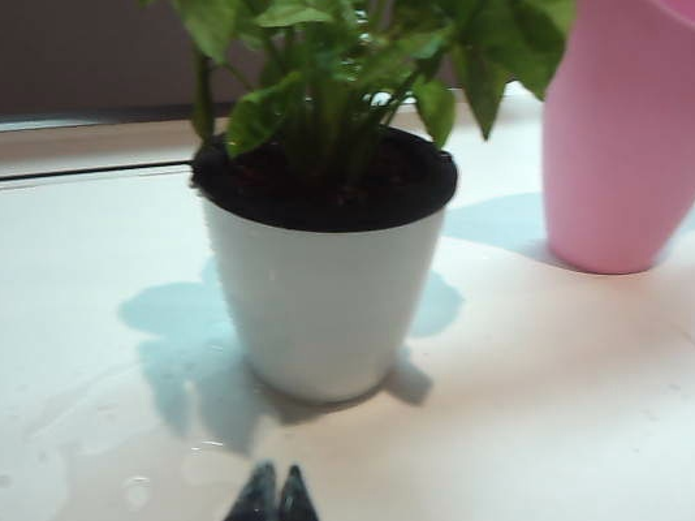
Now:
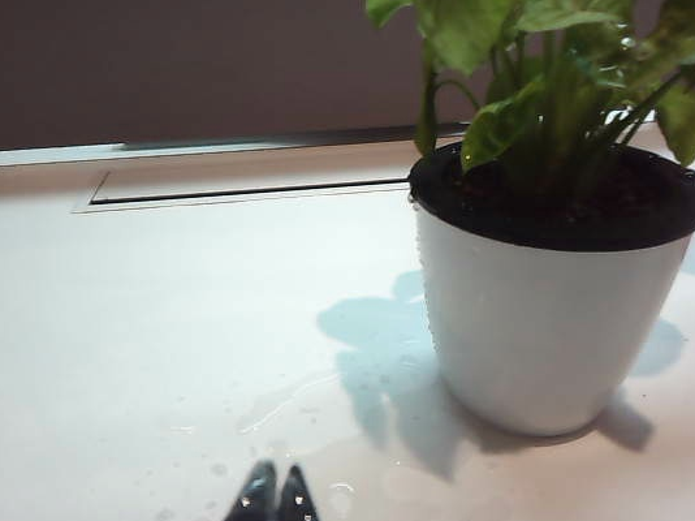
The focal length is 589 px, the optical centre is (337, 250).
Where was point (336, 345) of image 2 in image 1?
[138, 336]
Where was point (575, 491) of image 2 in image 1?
[363, 449]
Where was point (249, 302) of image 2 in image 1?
[43, 298]
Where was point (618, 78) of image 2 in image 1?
[355, 72]
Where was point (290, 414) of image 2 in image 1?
[86, 413]
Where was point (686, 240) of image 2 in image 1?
[440, 215]
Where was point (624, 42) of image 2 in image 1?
[363, 37]
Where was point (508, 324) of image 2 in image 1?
[291, 303]
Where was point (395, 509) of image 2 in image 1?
[192, 494]
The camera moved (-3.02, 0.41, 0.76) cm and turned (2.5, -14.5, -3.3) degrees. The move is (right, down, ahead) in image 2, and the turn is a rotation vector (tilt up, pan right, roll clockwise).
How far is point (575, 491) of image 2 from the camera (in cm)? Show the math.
Match in image 1: (363, 449)
Lens distortion: small
With the camera's turn undone = (363, 449) rotated by (-2.5, 14.5, 3.3) degrees = (506, 493)
Disparity in x = 506 - 575 = -69 px
Pixels from centre = 506 - 337 = 169 px
Depth = (focal length * move right - pixels from centre * move ahead) / disparity = (589 * (-3.02) - 169 * 0.76) / (-69) = (-1778.78 - 128.44) / (-69) = -1907.22 / (-69) = 27.6 cm
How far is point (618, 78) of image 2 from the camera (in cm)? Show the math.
Match in image 1: (355, 72)
Lens distortion: small
With the camera's turn undone = (355, 72) rotated by (-2.5, 14.5, 3.3) degrees = (517, 99)
Disparity in x = 517 - 618 = -101 px
Pixels from centre = 517 - 337 = 180 px
Depth = (focal length * move right - pixels from centre * move ahead) / disparity = (589 * (-3.02) - 180 * 0.76) / (-101) = (-1778.78 - 136.8) / (-101) = -1915.58 / (-101) = 19.0 cm
